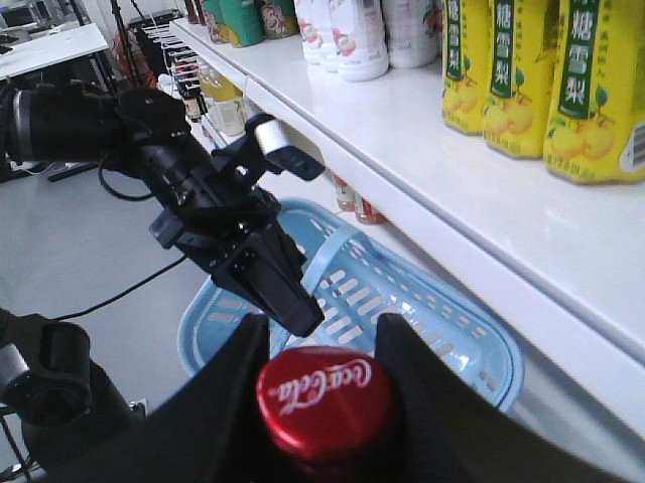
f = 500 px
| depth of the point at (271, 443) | 9.2 centimetres |
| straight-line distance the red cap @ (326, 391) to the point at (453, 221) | 28.4 centimetres |
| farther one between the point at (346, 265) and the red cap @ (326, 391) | The point at (346, 265) |
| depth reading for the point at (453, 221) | 36.2 centimetres |
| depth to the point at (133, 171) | 39.6 centimetres |
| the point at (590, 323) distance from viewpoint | 26.2 centimetres |
